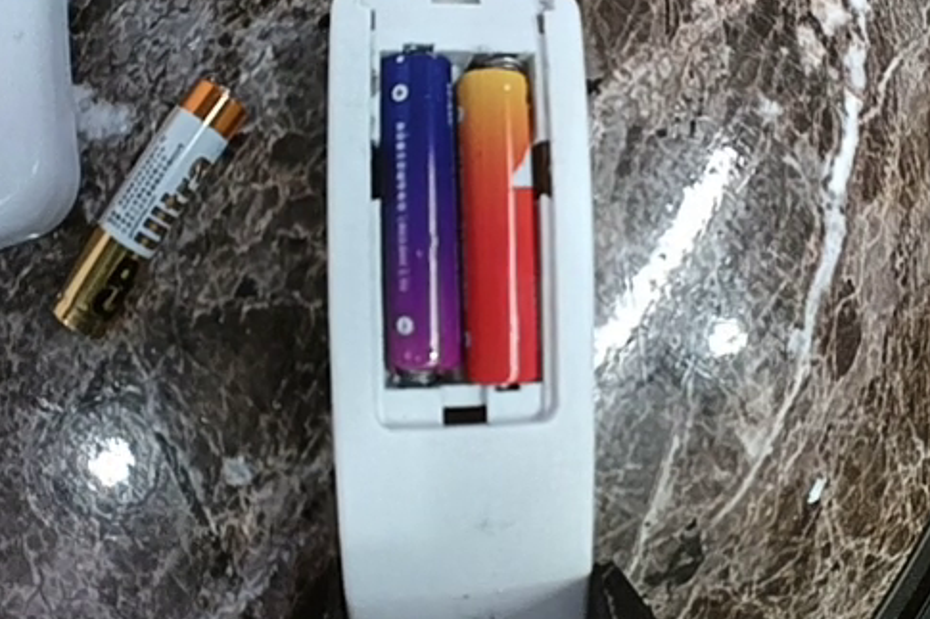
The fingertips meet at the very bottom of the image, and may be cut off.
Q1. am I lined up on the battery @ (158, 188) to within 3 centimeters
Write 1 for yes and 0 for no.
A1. 0

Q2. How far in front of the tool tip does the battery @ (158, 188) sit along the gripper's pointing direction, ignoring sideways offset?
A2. 22 millimeters ahead.

